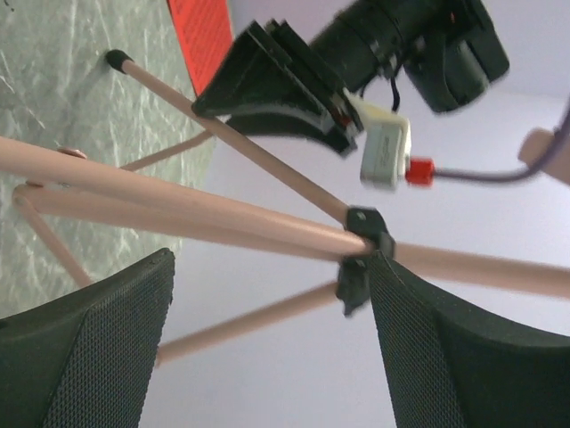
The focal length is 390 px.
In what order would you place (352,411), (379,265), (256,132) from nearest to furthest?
(379,265) → (256,132) → (352,411)

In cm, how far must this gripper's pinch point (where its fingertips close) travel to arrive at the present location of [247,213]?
3.7

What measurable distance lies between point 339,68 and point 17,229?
0.285 metres

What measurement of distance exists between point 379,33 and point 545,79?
745mm

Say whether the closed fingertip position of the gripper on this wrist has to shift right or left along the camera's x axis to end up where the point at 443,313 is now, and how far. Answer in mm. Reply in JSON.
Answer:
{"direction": "right", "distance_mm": 41}

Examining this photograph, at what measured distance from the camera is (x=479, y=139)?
81.0cm

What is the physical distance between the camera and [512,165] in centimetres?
77.8

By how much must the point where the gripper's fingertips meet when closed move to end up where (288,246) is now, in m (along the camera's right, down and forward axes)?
(0.008, -0.001, 0.060)

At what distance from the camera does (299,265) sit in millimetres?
688

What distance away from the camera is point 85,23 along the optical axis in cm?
34.8

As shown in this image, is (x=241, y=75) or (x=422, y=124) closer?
(x=241, y=75)

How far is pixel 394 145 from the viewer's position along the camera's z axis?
9.95 inches

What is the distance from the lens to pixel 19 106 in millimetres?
290

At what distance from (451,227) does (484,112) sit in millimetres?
307

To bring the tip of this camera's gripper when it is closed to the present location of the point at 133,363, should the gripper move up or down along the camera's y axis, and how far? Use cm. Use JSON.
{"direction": "down", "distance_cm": 2.5}

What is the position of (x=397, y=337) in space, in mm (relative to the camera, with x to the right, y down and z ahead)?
(32, 35, 110)

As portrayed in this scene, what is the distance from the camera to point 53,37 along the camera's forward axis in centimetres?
31.3

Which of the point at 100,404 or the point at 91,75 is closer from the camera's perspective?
the point at 100,404

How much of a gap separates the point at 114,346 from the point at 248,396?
0.545 m

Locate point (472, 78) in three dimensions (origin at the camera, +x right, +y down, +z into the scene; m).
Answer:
(0.145, -0.105, 0.297)

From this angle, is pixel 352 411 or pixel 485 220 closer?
pixel 352 411

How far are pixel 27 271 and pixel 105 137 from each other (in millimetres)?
156

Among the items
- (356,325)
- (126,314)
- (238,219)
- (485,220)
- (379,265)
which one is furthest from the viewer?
(485,220)

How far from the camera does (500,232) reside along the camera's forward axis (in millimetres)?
718

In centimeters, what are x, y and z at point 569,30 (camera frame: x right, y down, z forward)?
(53.9, -34.7, 72.4)

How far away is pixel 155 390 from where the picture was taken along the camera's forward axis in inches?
23.07

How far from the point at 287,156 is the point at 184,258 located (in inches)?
11.49
